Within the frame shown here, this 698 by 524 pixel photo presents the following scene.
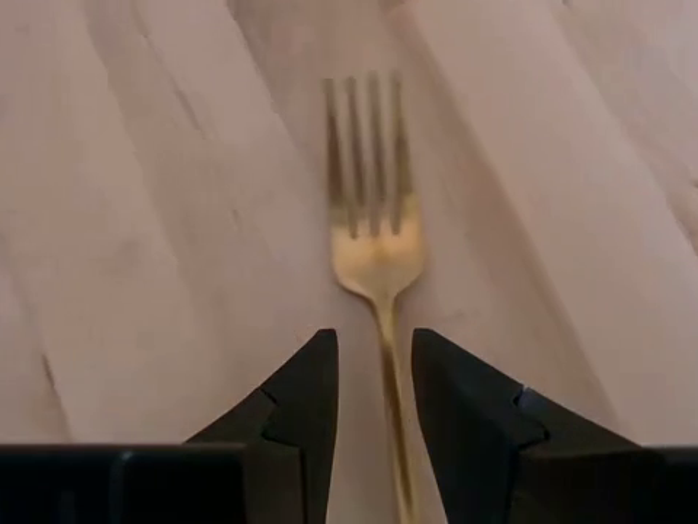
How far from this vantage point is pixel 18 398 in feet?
0.419

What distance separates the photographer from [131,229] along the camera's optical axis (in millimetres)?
136

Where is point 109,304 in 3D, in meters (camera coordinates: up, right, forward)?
(-0.012, -0.068, 0.132)

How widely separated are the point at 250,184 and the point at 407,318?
0.059 m

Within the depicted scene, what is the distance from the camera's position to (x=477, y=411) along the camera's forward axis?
0.236 ft

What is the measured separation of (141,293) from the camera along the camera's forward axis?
0.132 m

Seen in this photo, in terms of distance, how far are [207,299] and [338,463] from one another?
5.7cm

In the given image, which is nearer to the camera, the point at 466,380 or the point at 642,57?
the point at 466,380

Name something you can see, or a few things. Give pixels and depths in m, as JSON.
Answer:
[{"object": "slim golden fork", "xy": [374, 232], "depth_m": 0.132}, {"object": "wooden tabletop", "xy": [93, 219], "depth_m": 0.137}]

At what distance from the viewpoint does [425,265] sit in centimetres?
13.2

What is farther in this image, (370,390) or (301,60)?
(301,60)

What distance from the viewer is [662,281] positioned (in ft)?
0.424

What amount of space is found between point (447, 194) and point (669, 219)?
0.202ft

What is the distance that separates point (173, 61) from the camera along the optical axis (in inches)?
5.76

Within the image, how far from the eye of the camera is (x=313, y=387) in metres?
0.076

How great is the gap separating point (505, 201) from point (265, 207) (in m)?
0.069

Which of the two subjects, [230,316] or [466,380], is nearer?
[466,380]

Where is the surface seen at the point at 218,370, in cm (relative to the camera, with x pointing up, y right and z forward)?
(-3.0, -3.6, 12.8)
